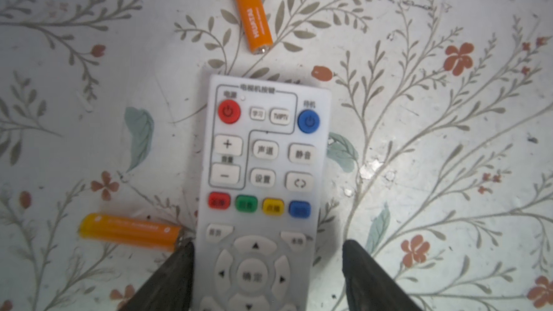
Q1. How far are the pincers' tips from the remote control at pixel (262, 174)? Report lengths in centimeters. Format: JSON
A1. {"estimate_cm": 3.8}

